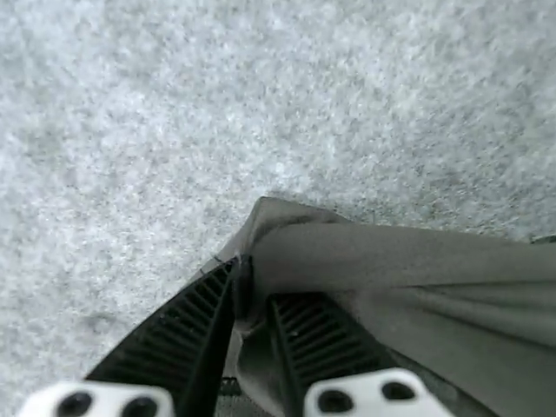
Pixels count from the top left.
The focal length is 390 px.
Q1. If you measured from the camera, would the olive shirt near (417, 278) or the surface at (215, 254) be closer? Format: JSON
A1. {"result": "olive shirt near (417, 278)"}

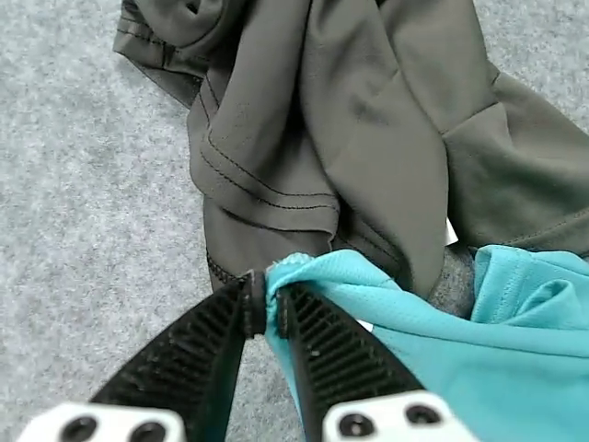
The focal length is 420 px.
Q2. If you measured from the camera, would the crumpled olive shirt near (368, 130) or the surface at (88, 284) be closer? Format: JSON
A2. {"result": "crumpled olive shirt near (368, 130)"}

